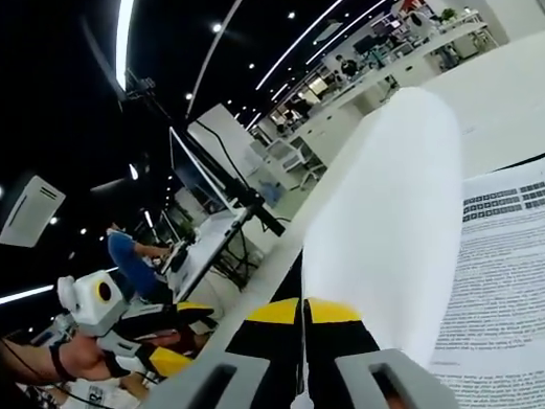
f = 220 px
Give the depth of the spot at pixel (272, 200) relative to the camera. (in feet)
Close to 13.1ft.
Give the depth of the spot at pixel (443, 65) relative to the camera. (in feet)
Close to 8.3ft.
Give the depth of the spot at pixel (413, 39) relative to the camera. (in feet)
Close to 8.4ft.
Give the depth of the spot at pixel (350, 122) relative to the camera. (in feet)
Close to 7.5ft.
Give the depth of the spot at pixel (232, 332) relative to the camera. (in feet)
Close to 1.3ft.
Give the depth of the spot at pixel (200, 78) relative to the camera. (in feet)
Close to 10.8ft.
What's the distance to the spot at pixel (339, 55) from the camera position in feet?
Somewhere near 15.3ft.
